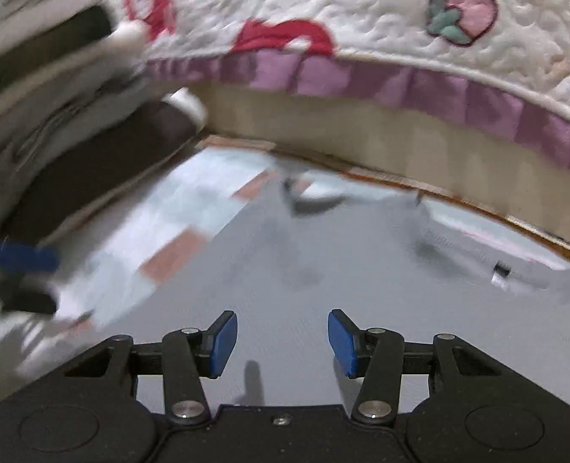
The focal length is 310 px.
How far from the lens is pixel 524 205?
0.851 ft

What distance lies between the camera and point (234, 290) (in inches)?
8.59

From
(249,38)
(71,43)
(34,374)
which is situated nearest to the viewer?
(34,374)

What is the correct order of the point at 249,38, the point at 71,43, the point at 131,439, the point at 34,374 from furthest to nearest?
1. the point at 249,38
2. the point at 71,43
3. the point at 34,374
4. the point at 131,439

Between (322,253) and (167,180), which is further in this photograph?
(167,180)

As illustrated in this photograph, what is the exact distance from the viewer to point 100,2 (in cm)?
22.3

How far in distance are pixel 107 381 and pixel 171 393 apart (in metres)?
0.016

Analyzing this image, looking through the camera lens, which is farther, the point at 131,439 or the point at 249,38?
the point at 249,38

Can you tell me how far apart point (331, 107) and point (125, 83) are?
0.769ft

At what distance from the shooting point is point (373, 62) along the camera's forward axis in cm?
27.4

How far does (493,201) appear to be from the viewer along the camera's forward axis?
28.2cm

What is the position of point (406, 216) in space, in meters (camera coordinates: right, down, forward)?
(0.105, -0.013, 0.265)

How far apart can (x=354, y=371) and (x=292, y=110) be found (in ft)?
1.118

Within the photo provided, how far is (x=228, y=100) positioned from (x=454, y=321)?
38.8cm

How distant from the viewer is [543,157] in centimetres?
22.2

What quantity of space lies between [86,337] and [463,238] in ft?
1.040

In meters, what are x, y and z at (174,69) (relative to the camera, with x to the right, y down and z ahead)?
(-0.163, -0.244, 0.416)

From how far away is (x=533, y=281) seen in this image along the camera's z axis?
19.9cm

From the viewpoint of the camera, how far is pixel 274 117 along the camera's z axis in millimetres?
397

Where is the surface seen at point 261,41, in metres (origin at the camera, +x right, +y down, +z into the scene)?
(-0.024, -0.205, 0.301)

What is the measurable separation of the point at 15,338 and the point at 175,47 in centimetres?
41.9

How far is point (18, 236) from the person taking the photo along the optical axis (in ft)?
0.773

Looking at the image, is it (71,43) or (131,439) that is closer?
(131,439)
